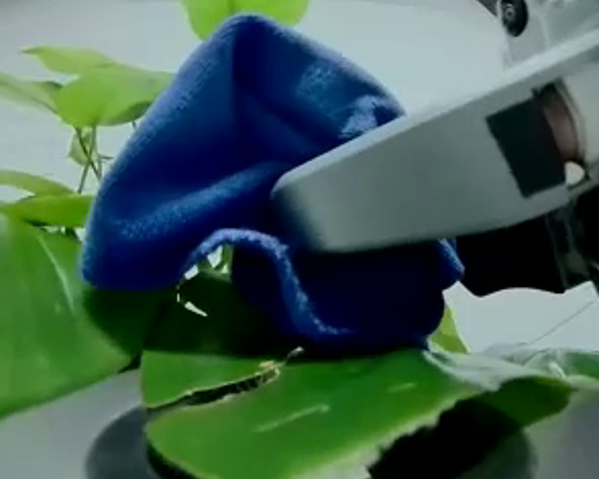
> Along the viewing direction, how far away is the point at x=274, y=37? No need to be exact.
About 10 centimeters
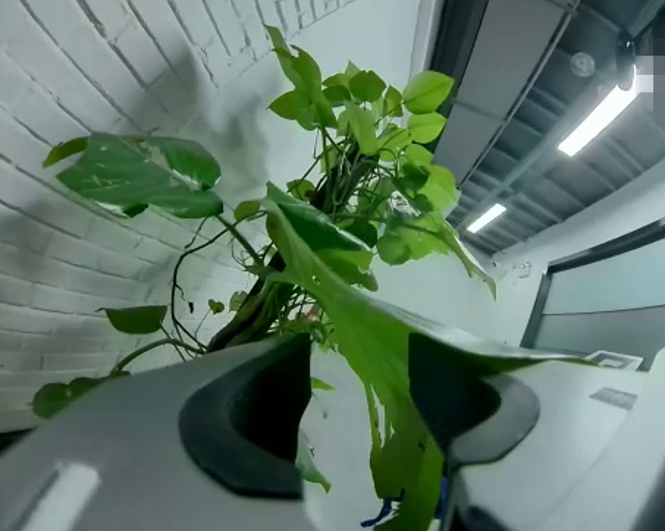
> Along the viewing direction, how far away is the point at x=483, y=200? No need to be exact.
About 303 centimeters
